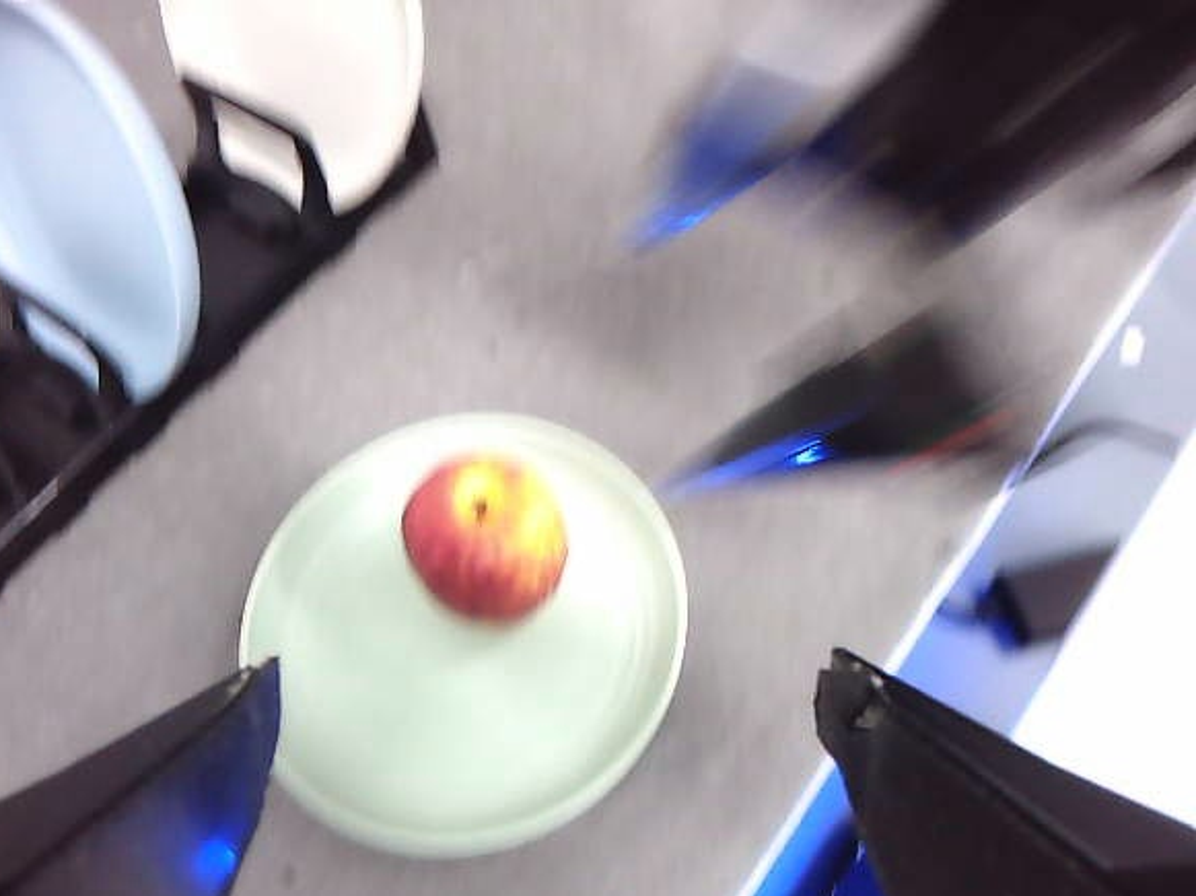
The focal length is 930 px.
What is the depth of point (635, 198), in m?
0.552
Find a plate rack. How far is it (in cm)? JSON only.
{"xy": [1, 513], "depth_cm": 49.4}
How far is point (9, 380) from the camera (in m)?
0.539
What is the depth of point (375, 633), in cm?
44.2
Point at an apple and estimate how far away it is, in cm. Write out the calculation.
Position in the image: (486, 536)
Edges: (428, 475), (549, 596)
Span in the image = sqrt((549 - 428)^2 + (596 - 475)^2) = 171 px
True span: about 7.4 cm
Depth = focal length * true span / span in the image = 930 * 7.4 / 171 = 40.2 cm
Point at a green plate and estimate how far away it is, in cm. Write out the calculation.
Position in the image: (394, 761)
Edges: (404, 426), (529, 838)
Span in the image = sqrt((529 - 404)^2 + (838 - 426)^2) = 431 px
True span: about 20.6 cm
Depth = focal length * true span / span in the image = 930 * 20.6 / 431 = 44.5 cm
